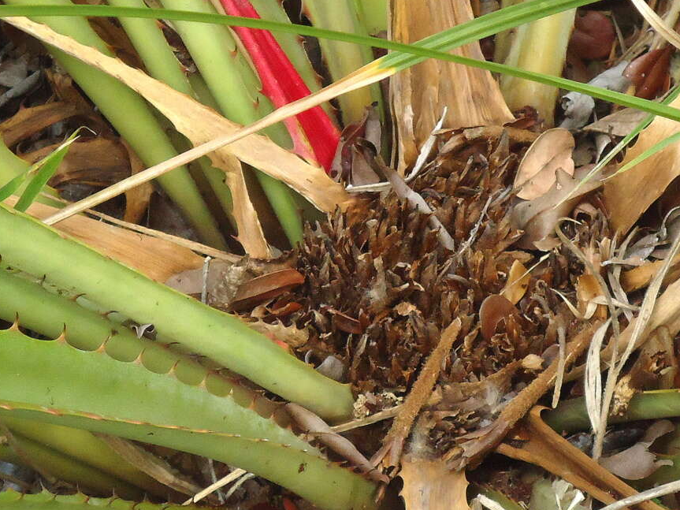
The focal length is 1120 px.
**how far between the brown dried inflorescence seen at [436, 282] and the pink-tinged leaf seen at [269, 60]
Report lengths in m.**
0.124 meters

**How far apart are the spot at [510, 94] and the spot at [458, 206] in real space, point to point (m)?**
0.073 meters

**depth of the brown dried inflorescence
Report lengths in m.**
0.437 meters

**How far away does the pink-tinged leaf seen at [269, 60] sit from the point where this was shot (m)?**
0.475 meters

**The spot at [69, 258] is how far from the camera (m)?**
0.350 meters

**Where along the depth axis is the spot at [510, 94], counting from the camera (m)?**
0.496 meters

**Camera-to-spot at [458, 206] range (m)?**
0.452 meters

